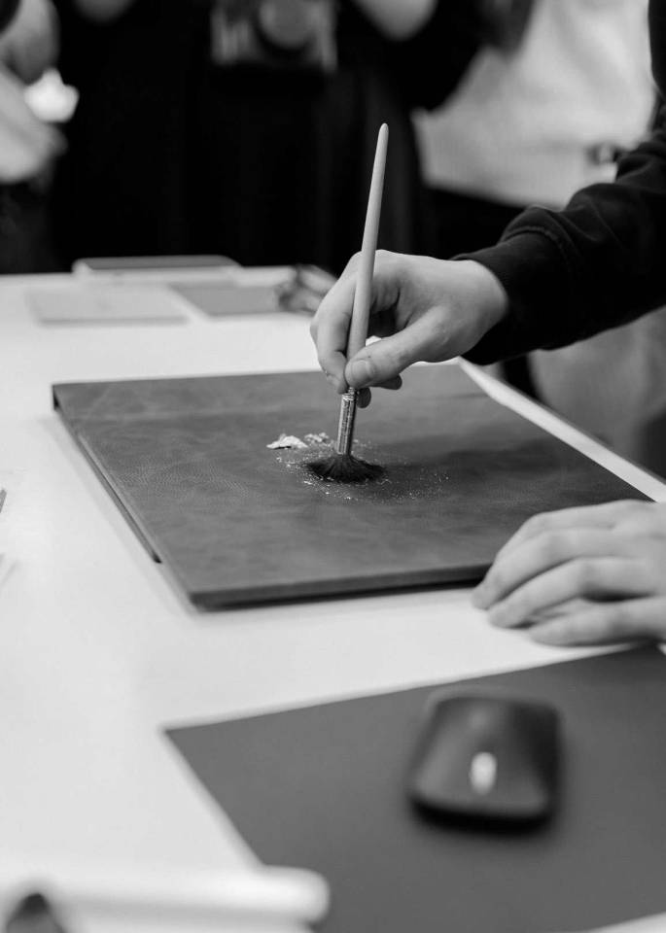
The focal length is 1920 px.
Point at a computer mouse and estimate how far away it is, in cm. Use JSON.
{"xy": [487, 758], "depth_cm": 74.6}
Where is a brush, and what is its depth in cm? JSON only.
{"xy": [359, 336], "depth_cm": 102.4}
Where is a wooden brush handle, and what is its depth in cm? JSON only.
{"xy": [368, 252], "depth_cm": 102.0}
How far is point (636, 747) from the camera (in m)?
0.790
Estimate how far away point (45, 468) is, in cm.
103.2
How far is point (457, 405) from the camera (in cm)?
114.8
